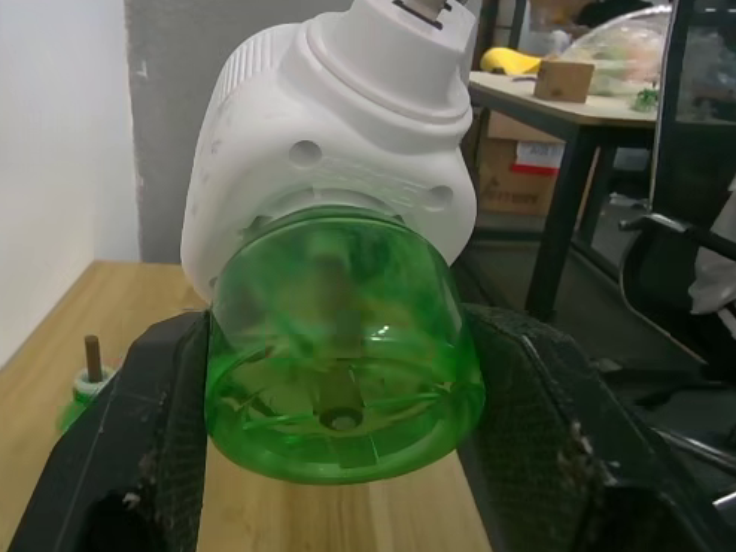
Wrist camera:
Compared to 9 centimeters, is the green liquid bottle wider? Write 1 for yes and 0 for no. 0
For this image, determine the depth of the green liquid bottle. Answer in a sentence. I'd say 8.0 centimeters.
